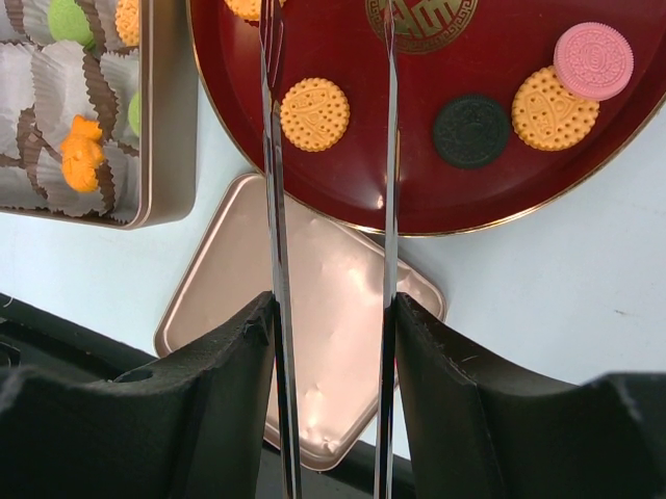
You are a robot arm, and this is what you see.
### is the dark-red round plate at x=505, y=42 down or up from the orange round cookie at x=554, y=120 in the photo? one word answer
Up.

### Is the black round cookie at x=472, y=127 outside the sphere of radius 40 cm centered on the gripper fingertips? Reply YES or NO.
NO.

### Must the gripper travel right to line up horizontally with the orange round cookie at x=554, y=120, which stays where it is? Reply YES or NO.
YES.

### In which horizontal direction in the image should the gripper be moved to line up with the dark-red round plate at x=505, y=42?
Right.

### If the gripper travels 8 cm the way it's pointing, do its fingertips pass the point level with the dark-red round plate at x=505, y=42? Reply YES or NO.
NO.

